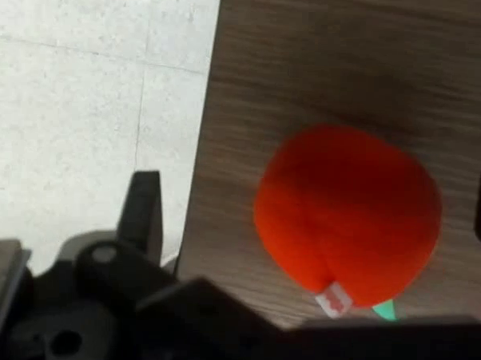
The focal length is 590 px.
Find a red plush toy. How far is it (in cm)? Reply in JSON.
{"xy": [346, 197], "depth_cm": 15.2}
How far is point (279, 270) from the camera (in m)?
0.211
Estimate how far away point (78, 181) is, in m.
0.970
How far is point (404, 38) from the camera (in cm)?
17.4
